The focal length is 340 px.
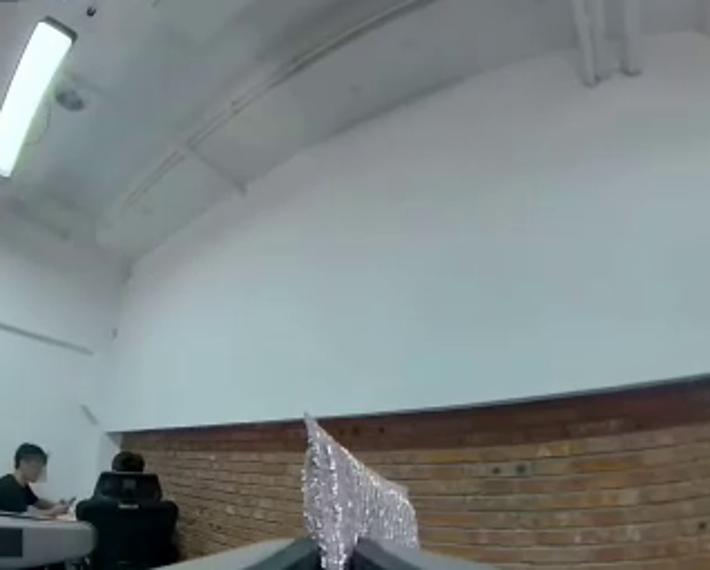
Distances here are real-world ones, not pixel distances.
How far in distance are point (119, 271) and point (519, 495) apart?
12.358 feet

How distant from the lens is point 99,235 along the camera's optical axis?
2.793 meters

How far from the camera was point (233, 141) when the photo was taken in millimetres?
2134

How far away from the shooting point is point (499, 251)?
1232 millimetres

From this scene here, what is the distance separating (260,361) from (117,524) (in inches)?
43.05

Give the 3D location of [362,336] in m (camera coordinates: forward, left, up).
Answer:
(1.354, -0.032, -0.203)

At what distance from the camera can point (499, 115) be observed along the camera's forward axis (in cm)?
154.2

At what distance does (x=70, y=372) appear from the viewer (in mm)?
2318

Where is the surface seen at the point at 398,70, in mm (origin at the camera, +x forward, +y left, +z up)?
(1782, -236, 1165)

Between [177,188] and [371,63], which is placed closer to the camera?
[371,63]

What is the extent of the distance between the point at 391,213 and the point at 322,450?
1535mm

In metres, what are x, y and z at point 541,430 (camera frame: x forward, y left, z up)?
(0.988, -0.638, -0.454)

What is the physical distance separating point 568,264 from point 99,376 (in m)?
3.471

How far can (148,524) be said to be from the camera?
1.221 meters

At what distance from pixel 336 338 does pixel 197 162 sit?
5.520ft

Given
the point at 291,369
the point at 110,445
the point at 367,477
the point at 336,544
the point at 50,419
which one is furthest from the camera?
the point at 110,445

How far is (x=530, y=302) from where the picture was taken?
1.086 m

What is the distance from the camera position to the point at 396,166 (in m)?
1.711

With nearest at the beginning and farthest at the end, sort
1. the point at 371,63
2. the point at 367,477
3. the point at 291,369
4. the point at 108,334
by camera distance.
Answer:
the point at 367,477 < the point at 291,369 < the point at 371,63 < the point at 108,334

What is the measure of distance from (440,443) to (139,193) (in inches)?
108.16

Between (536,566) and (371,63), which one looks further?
(371,63)

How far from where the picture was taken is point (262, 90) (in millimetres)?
1878

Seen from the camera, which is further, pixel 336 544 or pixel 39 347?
pixel 39 347
